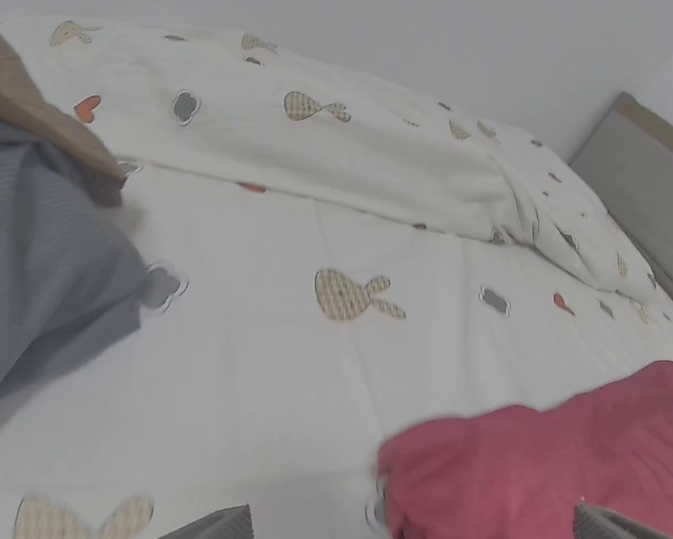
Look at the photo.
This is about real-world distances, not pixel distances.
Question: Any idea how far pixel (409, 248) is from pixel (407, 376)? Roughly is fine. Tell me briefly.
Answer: About 0.18 m, straight-line.

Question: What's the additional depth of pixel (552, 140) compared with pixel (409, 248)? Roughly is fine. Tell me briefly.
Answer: By about 0.64 m.

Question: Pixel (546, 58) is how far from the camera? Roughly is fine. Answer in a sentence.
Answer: It's about 0.82 m away.

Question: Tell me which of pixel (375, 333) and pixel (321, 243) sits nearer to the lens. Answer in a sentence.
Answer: Pixel (375, 333) is the nearer one.

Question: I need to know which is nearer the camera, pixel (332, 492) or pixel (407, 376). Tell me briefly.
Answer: Pixel (332, 492).

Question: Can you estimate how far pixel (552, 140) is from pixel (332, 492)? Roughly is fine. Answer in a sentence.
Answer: It comes to 1.28 m.

